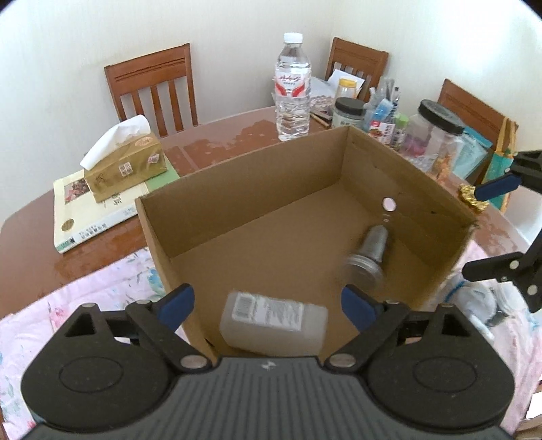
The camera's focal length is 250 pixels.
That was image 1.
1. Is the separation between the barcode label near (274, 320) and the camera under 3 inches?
nope
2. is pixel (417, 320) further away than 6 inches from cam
nope
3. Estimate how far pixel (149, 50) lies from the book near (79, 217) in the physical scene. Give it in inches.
approx. 36.1 inches
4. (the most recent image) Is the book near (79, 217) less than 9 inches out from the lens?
nope
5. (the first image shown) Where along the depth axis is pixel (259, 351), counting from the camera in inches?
approx. 7.5 inches
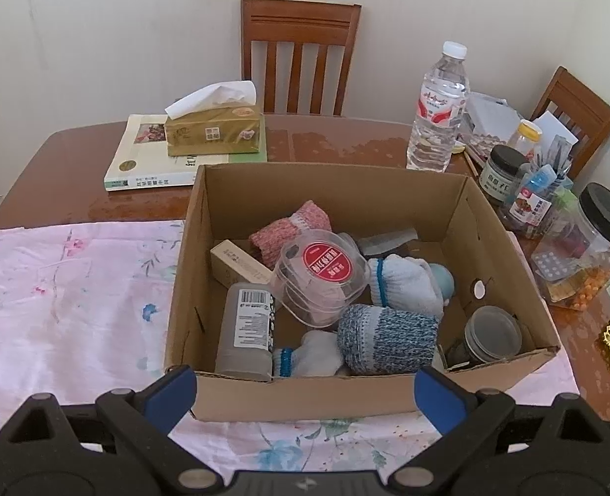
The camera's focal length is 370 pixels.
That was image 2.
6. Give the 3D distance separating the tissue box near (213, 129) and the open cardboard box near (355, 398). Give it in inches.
approx. 15.3 inches
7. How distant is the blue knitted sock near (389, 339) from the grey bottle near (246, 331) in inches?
approx. 4.2 inches
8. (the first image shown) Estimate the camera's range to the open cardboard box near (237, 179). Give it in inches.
approx. 10.8 inches
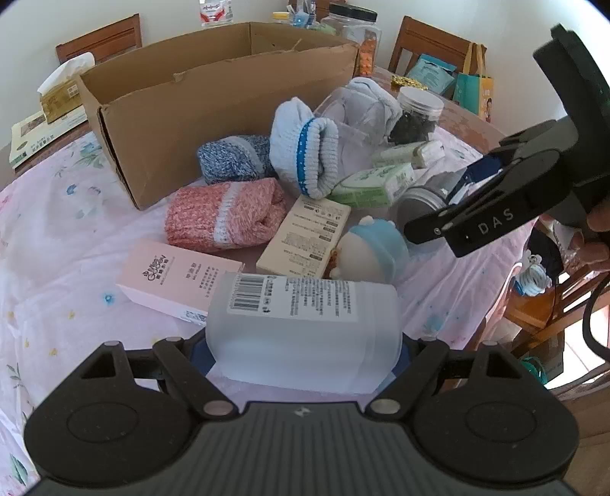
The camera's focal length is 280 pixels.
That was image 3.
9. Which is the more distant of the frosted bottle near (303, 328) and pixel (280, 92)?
pixel (280, 92)
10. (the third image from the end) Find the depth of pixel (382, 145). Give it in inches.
approx. 11.2 inches
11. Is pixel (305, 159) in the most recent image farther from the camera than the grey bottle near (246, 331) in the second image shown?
nope
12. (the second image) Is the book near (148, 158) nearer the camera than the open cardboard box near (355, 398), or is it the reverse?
the open cardboard box
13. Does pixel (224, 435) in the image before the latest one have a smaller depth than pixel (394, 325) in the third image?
nope
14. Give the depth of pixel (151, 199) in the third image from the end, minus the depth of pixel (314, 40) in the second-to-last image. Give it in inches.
-34.0 inches
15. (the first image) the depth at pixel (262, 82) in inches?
approx. 47.6 inches
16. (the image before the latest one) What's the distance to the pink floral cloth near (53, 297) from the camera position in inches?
approx. 13.1 inches
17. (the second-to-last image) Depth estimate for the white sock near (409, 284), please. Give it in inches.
approx. 12.5 inches
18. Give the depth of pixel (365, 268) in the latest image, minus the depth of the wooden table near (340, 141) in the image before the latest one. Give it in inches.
-17.0 inches
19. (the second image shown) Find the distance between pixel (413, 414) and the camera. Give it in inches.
approx. 11.5 inches
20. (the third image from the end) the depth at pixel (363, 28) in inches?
approx. 37.9 inches
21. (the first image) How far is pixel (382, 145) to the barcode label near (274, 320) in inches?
approx. 9.7 inches
